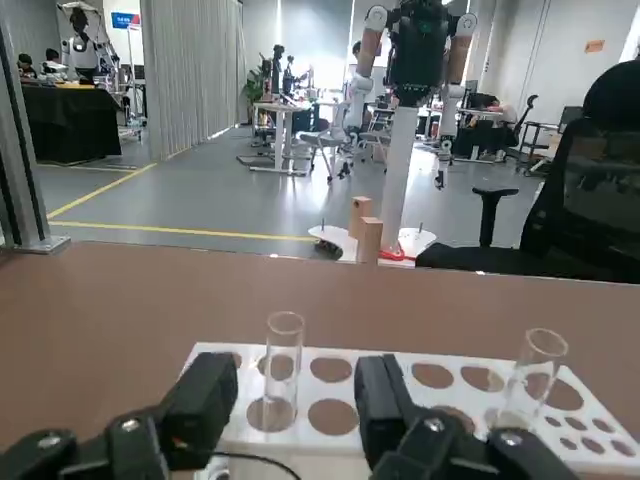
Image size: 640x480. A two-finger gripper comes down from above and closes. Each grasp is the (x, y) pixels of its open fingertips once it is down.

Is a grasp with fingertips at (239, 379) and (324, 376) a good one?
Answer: Yes

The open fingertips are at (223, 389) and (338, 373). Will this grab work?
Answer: Yes

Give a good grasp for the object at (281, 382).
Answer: [[260, 343], [314, 425]]

